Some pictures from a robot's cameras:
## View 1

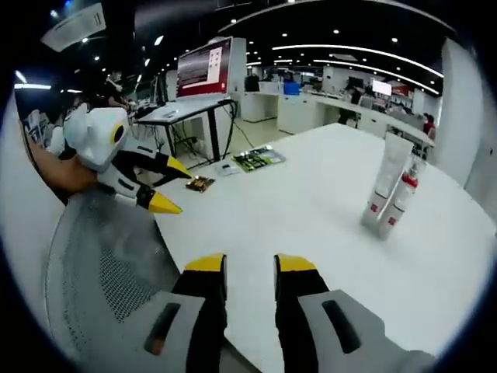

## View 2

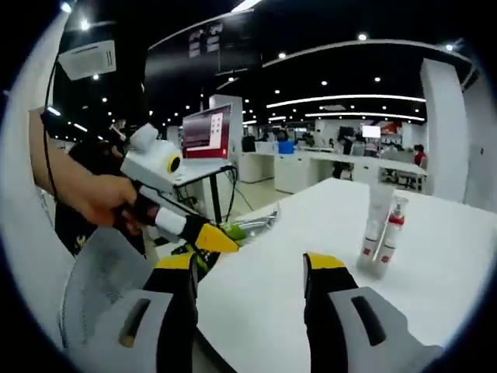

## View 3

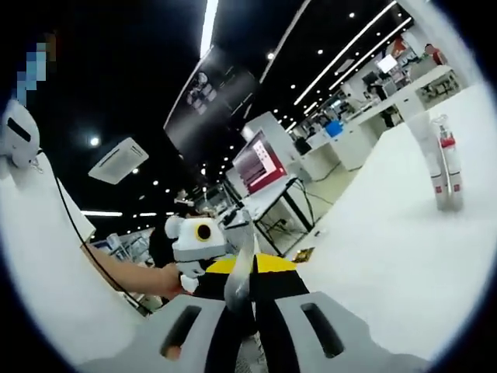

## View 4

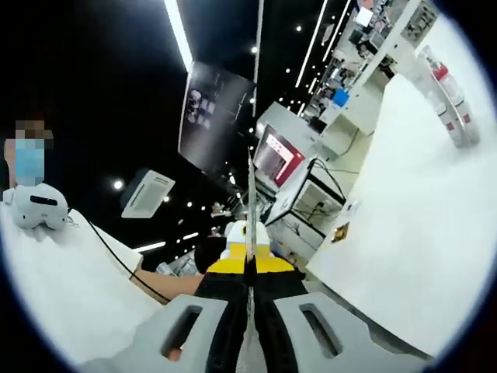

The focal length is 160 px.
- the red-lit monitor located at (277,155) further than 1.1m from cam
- No
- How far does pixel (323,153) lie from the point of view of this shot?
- In camera coordinates, pixel (323,153) has a depth of 4.1m.
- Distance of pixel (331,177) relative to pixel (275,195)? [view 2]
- The direct distance between pixel (275,195) and pixel (331,177) works out to 1.5m.
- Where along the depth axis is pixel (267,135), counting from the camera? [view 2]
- Pixel (267,135) sits 5.3m from the camera.
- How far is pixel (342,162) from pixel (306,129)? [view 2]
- A straight line from pixel (342,162) to pixel (306,129) would be 2.6m long.
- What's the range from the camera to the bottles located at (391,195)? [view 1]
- From where the picture was taken, the bottles located at (391,195) is about 0.2m away.
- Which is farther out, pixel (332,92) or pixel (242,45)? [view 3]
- Of pixel (332,92) and pixel (242,45), the more remote from the camera is pixel (332,92).
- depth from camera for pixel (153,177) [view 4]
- Pixel (153,177) has a depth from the camera of 2.2m.
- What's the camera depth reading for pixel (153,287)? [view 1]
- Relative to the camera, pixel (153,287) sits at a depth of 0.2m.
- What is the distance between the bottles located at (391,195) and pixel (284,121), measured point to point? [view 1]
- The actual distance between the bottles located at (391,195) and pixel (284,121) is close to 3.0m.
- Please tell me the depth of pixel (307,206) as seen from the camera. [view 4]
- Looking through the camera, pixel (307,206) is about 2.3m away.
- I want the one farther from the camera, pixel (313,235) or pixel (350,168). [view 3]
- Between pixel (313,235) and pixel (350,168), the greater distance from the camera belongs to pixel (350,168).
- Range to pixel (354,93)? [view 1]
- Seen from the camera, pixel (354,93) lies at a depth of 2.6m.
